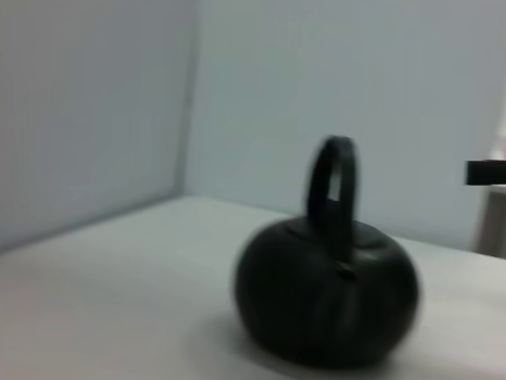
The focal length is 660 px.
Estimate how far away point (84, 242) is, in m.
0.698
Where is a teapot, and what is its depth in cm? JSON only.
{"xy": [325, 288], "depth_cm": 42.1}
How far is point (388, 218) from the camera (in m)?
0.849
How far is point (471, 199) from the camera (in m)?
0.801
